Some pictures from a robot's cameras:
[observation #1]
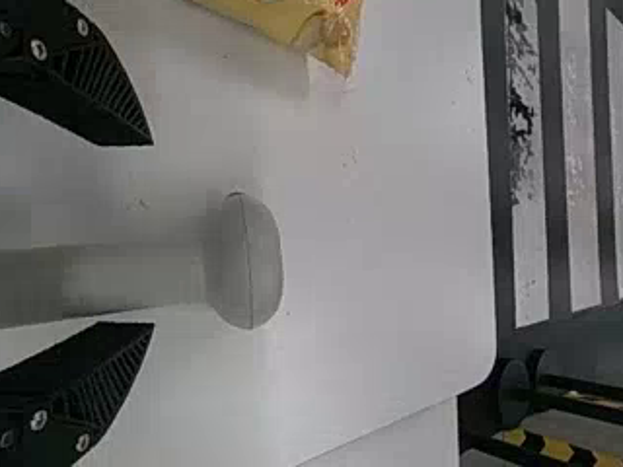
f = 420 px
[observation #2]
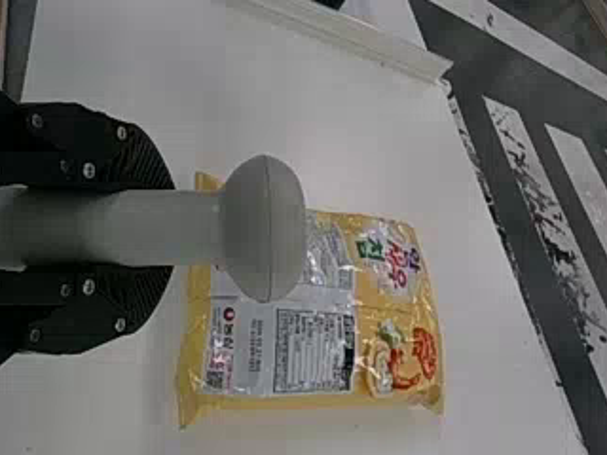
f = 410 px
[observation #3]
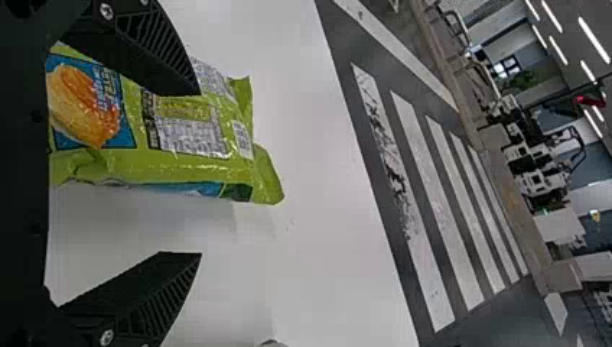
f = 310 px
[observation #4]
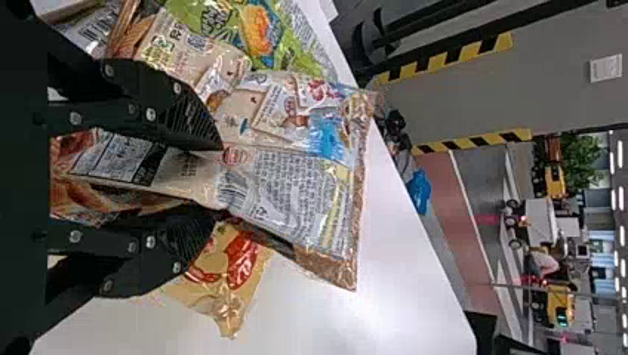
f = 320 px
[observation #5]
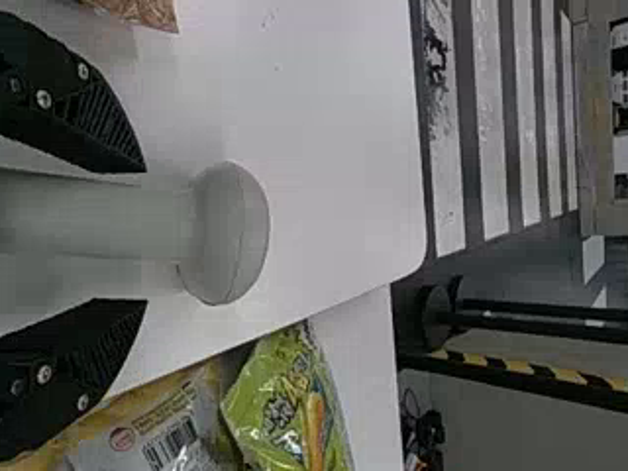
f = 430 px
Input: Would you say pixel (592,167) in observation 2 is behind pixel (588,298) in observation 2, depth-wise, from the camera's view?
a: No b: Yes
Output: b
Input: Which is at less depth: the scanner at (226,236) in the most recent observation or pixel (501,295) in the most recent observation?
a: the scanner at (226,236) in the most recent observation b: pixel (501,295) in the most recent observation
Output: a
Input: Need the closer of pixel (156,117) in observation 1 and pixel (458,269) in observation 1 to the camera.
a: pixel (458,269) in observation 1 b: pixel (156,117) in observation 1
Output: b
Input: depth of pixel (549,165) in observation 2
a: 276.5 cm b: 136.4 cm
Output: a
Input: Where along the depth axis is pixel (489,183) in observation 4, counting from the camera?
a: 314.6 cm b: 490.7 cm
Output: b
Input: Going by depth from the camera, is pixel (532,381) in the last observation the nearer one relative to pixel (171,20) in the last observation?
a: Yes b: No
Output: b
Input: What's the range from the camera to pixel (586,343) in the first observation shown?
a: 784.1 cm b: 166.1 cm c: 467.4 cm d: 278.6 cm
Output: d
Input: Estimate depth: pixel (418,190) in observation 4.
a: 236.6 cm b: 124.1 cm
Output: a
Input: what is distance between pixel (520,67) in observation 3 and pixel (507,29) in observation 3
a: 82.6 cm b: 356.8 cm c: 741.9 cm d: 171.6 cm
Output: d
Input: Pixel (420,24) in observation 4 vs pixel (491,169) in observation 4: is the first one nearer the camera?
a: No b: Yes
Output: b
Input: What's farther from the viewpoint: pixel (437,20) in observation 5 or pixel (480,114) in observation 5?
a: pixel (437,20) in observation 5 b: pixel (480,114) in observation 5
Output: b
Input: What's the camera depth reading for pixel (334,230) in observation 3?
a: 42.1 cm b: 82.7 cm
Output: a
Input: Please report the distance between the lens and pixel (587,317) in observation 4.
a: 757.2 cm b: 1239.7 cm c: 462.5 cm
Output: a
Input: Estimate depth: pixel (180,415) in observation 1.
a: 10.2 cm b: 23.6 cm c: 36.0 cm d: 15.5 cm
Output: b
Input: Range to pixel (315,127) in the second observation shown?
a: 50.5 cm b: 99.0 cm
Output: a
